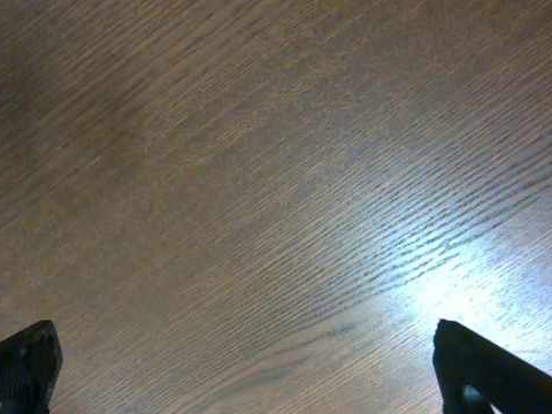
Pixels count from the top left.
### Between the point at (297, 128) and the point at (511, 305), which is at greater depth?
The point at (511, 305)

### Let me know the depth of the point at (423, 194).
22.3 cm

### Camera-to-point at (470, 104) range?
21.7 cm

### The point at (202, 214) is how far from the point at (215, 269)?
3.3 cm

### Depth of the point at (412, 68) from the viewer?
20.8 cm

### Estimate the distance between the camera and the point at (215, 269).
21.2 cm

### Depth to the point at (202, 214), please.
20.5 cm

